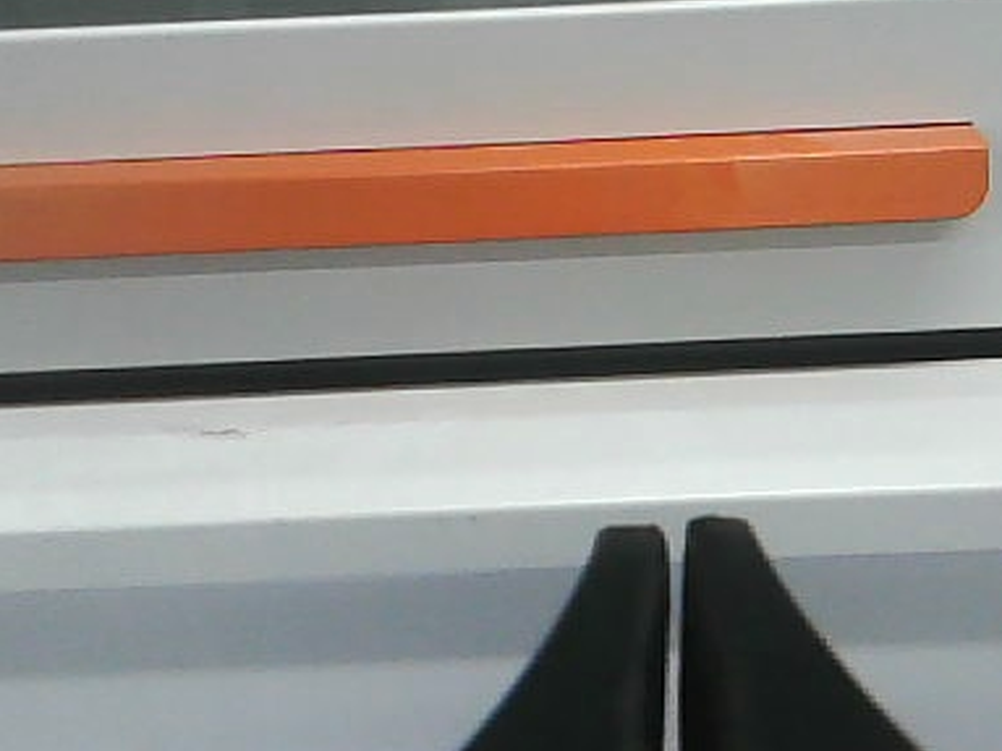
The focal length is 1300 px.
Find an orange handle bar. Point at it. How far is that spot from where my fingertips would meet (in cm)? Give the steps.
Where the fingertips would meet: pixel (671, 622), depth ~ 12.0 cm
Orange handle bar: pixel (404, 194), depth ~ 38.1 cm
Forward = object depth - fingertip depth = 38.1 - 12.0 = 26.1 cm
Right of the fingertips ~ -7.8 cm
Down from the fingertips ~ -6.0 cm
Distance = sqrt(forward**2 + right**2 + down**2) = sqrt(26.1**2 + (-7.8)**2 + (-6.0)**2) = 27.9 cm
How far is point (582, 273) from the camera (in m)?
0.406
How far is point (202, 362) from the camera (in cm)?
41.6
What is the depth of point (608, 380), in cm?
41.6
